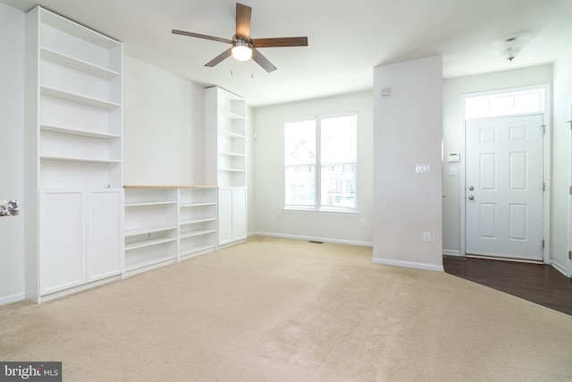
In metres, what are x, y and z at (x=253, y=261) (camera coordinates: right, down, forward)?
(-0.49, 1.06, 4.08)

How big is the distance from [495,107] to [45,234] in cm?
612

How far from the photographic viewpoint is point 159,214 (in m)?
4.09

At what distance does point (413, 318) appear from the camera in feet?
7.54

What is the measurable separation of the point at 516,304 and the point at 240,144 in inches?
188

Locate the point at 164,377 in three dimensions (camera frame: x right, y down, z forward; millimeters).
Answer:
(-703, 1079, 1583)

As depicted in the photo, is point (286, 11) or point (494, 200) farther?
point (494, 200)

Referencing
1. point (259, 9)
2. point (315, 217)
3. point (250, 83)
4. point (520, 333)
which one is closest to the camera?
point (520, 333)

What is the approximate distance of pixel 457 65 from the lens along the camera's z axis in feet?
13.1

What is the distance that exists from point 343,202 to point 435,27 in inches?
126

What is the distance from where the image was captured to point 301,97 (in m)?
5.47

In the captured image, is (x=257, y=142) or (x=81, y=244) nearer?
(x=81, y=244)

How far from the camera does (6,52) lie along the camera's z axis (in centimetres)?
263

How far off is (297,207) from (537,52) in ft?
14.5

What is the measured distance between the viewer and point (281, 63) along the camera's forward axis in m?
3.83

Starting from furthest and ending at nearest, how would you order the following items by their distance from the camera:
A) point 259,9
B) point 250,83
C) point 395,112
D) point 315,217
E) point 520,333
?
point 315,217
point 250,83
point 395,112
point 259,9
point 520,333

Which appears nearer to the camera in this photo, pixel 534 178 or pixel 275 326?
pixel 275 326

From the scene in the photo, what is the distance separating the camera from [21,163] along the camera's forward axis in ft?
8.90

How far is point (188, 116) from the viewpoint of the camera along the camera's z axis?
15.3ft

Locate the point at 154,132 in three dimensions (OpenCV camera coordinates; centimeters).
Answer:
(-198, -87, 410)

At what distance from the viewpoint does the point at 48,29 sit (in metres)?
2.87

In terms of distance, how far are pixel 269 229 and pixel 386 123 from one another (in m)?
3.43

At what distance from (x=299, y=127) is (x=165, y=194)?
307cm
